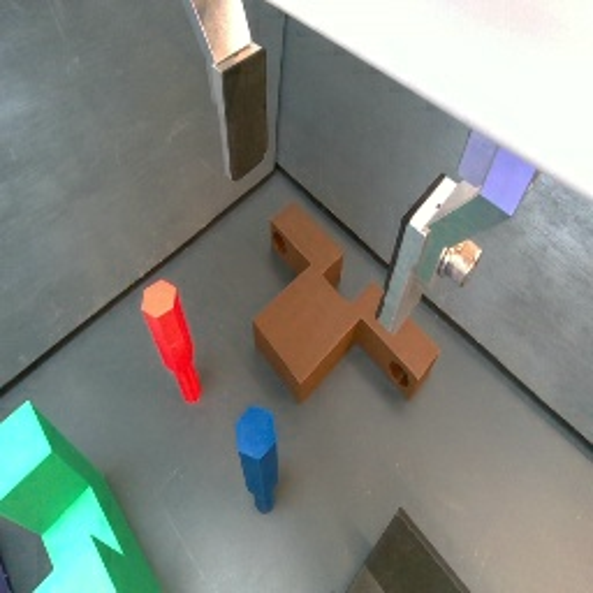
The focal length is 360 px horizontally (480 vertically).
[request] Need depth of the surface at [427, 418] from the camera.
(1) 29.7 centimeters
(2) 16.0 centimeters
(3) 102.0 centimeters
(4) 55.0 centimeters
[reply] 1
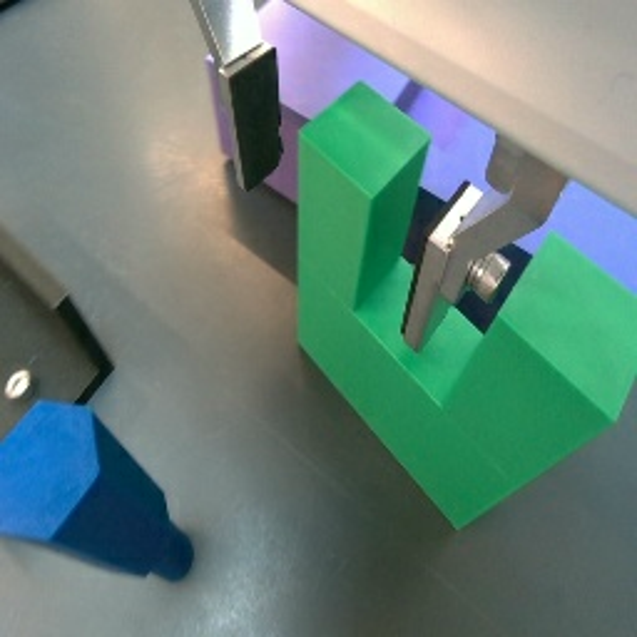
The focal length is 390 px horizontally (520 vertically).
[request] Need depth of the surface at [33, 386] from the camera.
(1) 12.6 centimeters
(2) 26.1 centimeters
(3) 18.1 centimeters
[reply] 3
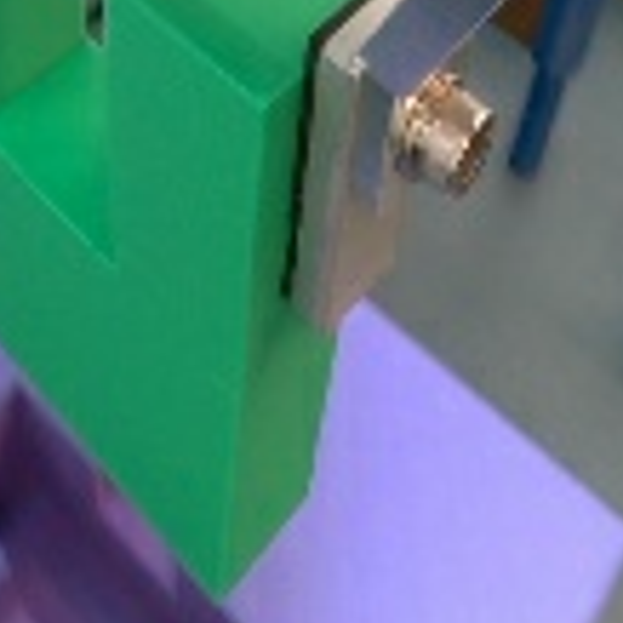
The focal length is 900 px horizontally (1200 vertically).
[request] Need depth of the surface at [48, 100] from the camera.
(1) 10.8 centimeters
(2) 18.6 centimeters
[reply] 2
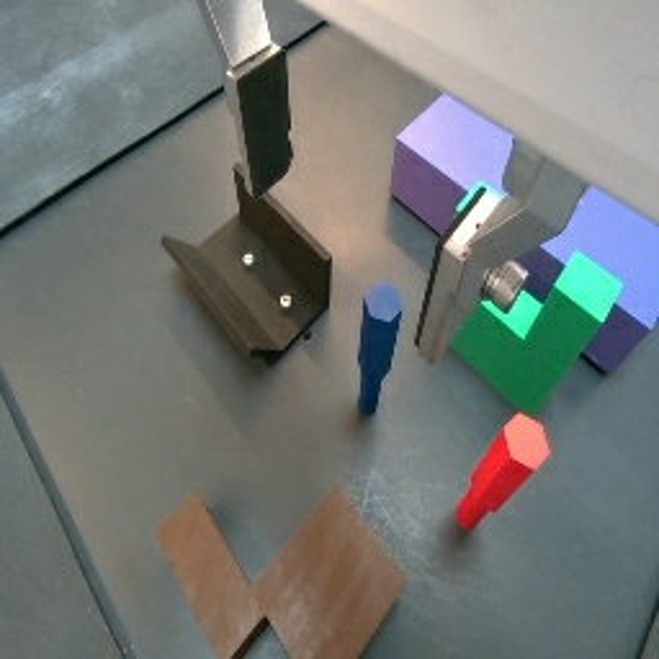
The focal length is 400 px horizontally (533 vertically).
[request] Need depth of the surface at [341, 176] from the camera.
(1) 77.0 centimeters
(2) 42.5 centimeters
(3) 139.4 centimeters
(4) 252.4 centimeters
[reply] 2
